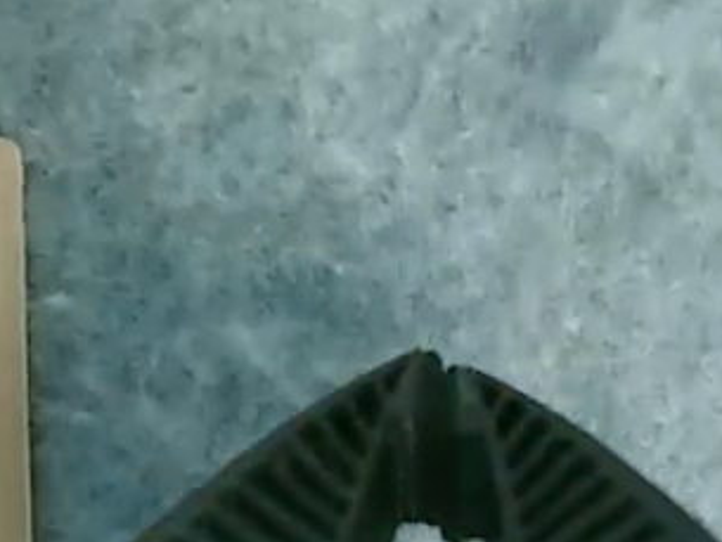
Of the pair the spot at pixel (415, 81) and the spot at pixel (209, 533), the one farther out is the spot at pixel (415, 81).
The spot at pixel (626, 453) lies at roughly 153 millimetres from the camera.
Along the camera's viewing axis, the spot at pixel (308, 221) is 166 millimetres out.
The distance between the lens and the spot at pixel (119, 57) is 175 millimetres.
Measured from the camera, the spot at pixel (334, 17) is 164 millimetres away.
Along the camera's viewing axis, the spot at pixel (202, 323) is 171 millimetres out.
